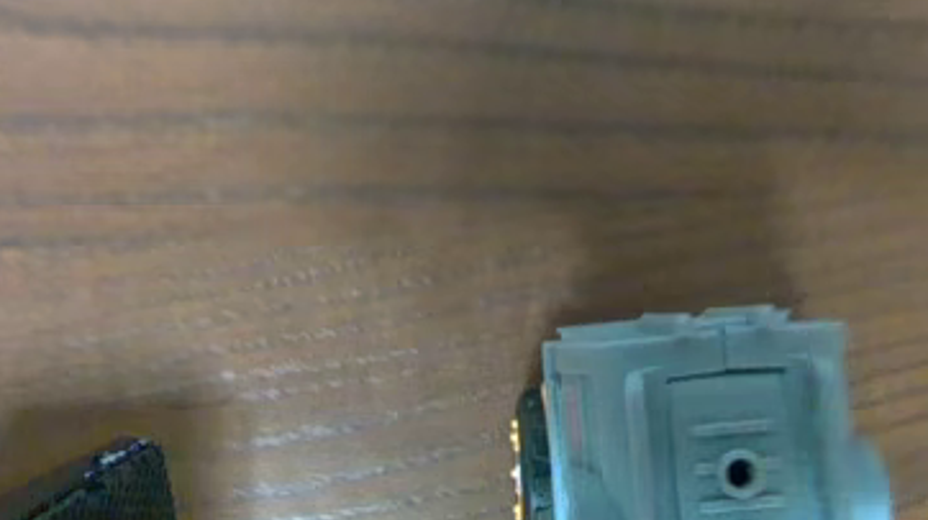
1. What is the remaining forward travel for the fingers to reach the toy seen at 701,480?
~0.020 meters
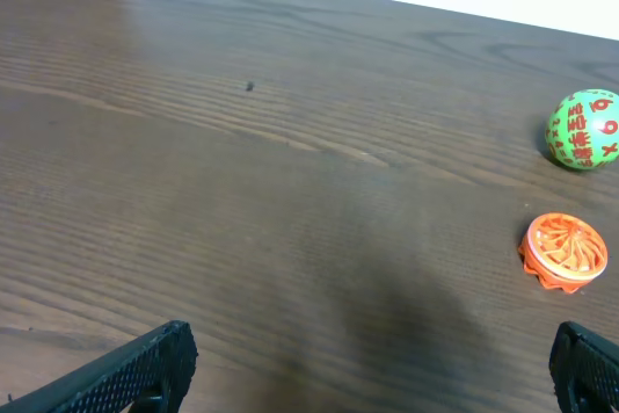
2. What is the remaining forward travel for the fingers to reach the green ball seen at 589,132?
~0.218 meters
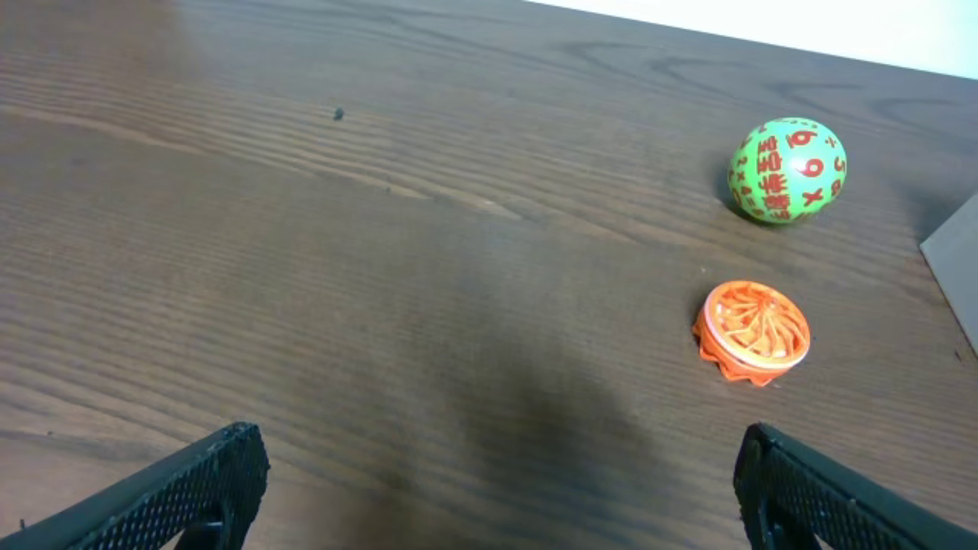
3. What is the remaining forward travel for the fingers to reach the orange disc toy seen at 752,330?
~0.136 meters
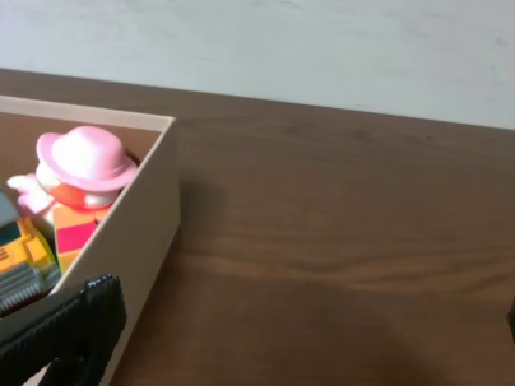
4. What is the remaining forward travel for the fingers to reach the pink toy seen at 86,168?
~0.162 meters
